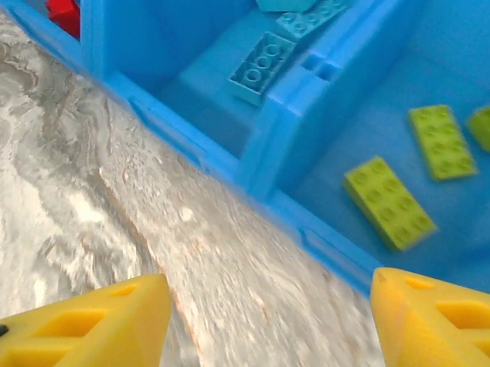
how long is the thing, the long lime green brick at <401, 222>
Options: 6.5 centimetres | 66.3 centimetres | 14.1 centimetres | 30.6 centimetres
6.5 centimetres
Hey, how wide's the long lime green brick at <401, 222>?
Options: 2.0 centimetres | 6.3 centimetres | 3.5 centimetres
3.5 centimetres
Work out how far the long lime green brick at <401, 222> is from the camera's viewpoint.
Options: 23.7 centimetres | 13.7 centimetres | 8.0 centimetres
23.7 centimetres
